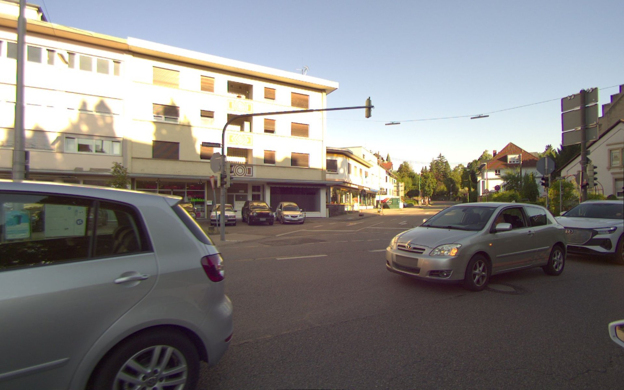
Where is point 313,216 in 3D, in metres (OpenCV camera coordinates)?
(-0.10, 1.67, 28.65)

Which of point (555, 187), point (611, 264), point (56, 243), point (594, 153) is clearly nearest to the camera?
point (56, 243)

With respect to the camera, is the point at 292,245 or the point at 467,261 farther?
the point at 292,245

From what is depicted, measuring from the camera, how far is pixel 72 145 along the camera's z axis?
22.2 meters

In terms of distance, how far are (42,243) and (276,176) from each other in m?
26.4

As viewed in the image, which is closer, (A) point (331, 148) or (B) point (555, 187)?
(B) point (555, 187)

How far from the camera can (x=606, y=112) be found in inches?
1698

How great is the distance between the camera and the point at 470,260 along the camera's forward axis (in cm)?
523

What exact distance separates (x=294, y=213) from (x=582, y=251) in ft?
57.9

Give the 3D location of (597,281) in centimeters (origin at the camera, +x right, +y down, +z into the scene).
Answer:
(525, 150, 593)

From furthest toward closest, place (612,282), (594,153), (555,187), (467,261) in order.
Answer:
(594,153) > (555,187) > (612,282) > (467,261)

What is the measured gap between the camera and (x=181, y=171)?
25467 millimetres

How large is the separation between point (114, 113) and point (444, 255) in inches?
1010

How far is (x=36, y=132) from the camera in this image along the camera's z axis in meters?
21.2

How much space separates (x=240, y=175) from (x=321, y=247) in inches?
697

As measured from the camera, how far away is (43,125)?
70.0 feet

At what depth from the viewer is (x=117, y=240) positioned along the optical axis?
2.99 meters

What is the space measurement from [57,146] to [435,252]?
2576 centimetres

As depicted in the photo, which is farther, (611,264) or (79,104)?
(79,104)

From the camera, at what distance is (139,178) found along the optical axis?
2444cm

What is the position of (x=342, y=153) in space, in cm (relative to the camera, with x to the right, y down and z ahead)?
(330, -501, 3831)

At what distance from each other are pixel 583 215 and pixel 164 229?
1062 centimetres

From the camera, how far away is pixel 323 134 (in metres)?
31.9
